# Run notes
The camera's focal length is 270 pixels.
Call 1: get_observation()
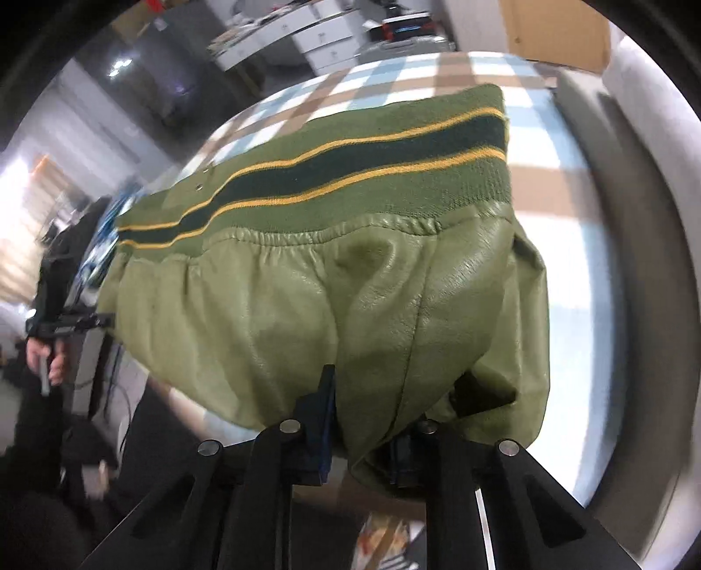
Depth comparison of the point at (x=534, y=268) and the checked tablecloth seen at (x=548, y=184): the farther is the checked tablecloth seen at (x=548, y=184).
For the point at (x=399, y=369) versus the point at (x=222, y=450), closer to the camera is the point at (x=222, y=450).
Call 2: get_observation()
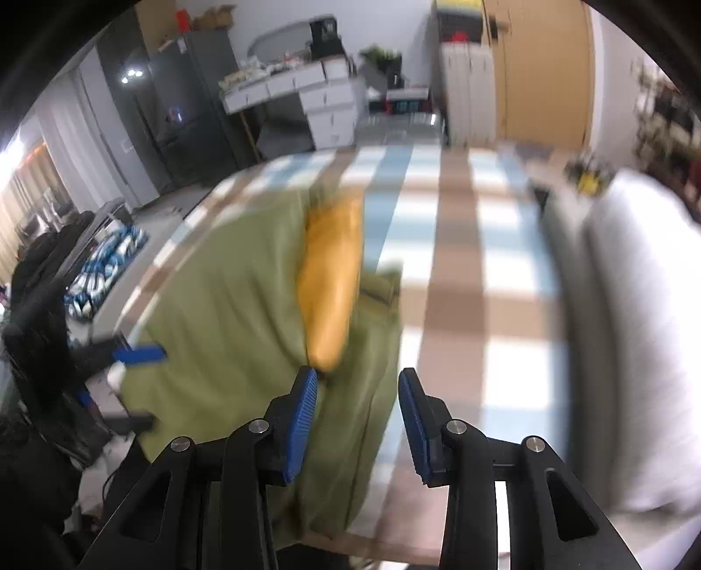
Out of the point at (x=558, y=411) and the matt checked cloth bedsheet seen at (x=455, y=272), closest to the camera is the point at (x=558, y=411).
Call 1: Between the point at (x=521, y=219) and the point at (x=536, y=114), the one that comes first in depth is the point at (x=521, y=219).
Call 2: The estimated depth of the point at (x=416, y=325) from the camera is 25 cm.
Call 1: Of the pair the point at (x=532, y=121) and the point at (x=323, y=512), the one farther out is the point at (x=532, y=121).
